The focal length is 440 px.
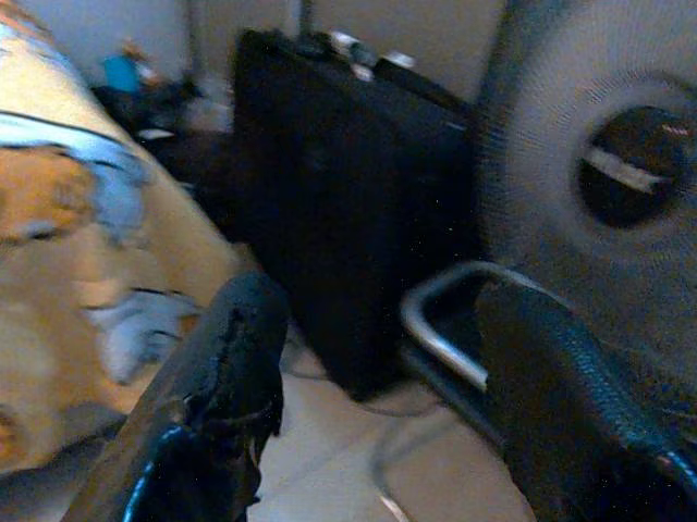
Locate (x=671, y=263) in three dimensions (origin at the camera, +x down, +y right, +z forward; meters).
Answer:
(0.009, 0.272, 0.367)

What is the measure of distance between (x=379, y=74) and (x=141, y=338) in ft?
2.01

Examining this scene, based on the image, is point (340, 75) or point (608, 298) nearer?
point (608, 298)

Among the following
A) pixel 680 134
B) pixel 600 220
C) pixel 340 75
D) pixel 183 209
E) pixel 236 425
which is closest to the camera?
pixel 236 425

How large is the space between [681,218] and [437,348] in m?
0.31

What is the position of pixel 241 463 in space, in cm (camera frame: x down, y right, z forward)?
(3.2, -1.6, 6.6)

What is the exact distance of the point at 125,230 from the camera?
591mm

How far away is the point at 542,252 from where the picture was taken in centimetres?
48.9

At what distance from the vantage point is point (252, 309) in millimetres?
81

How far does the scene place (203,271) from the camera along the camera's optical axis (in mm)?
719

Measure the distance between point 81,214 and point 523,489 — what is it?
1.942 ft

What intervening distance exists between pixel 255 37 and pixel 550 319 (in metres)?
1.03

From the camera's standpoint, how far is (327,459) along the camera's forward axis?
33.47 inches

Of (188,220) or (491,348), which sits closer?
(491,348)

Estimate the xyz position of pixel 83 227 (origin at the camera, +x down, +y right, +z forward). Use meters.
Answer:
(-0.032, -0.326, 0.544)

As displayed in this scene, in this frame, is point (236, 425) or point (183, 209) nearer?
point (236, 425)

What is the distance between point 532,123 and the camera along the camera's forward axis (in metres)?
0.47

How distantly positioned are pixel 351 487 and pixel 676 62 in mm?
792

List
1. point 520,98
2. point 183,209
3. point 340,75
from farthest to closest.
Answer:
point 340,75
point 183,209
point 520,98

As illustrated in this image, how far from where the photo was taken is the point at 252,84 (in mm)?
971

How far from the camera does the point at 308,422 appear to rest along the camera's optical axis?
2.959ft

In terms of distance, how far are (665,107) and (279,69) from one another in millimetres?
698

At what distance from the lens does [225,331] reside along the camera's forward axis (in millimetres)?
72
